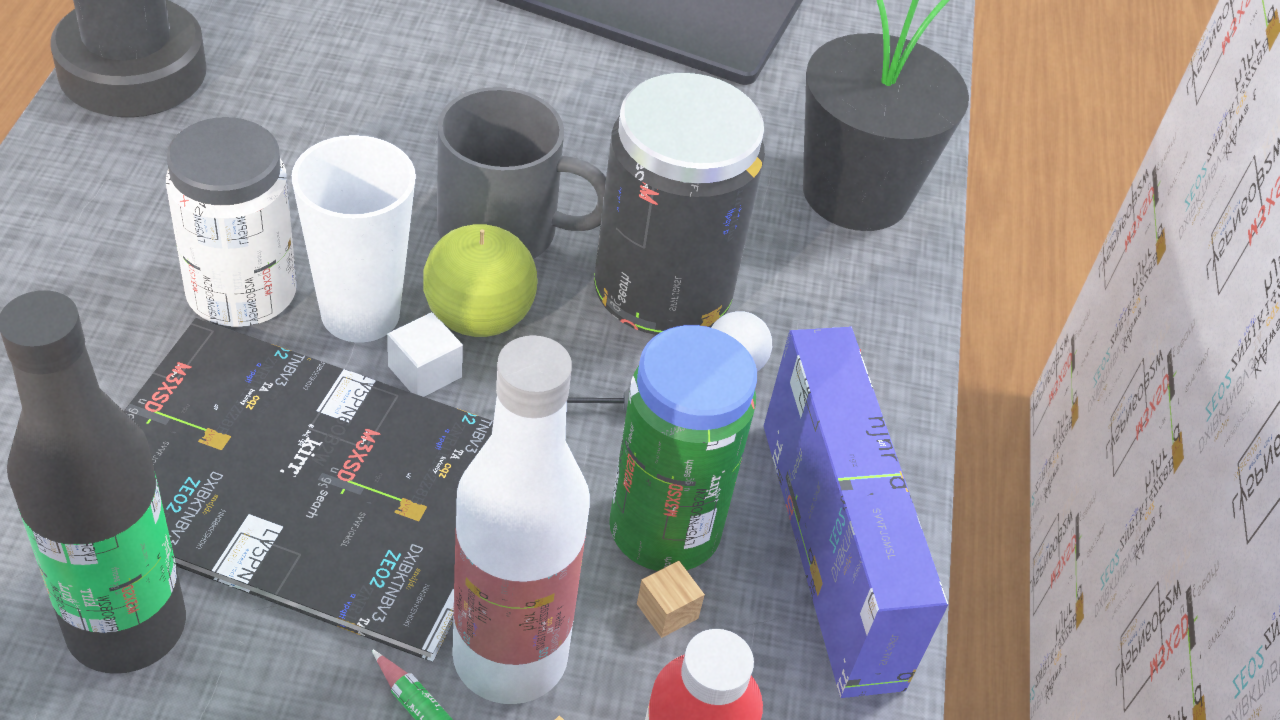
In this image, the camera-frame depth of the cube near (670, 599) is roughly 78.7 centimeters.
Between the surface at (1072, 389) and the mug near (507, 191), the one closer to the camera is the mug near (507, 191).
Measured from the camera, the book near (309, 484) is 82.8 centimeters away.
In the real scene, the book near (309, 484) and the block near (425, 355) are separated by 10.0 centimeters, point to point.
